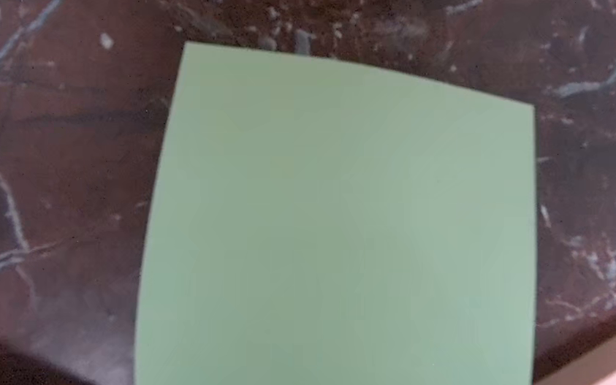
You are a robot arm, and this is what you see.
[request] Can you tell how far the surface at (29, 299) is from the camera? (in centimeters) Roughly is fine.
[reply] 12 cm
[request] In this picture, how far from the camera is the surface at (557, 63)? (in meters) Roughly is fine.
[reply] 0.12 m
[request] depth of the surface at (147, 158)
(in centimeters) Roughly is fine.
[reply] 11 cm
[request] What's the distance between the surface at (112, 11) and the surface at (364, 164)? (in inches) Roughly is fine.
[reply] 3 in
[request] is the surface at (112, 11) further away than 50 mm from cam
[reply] yes
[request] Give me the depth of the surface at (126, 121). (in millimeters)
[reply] 114 mm
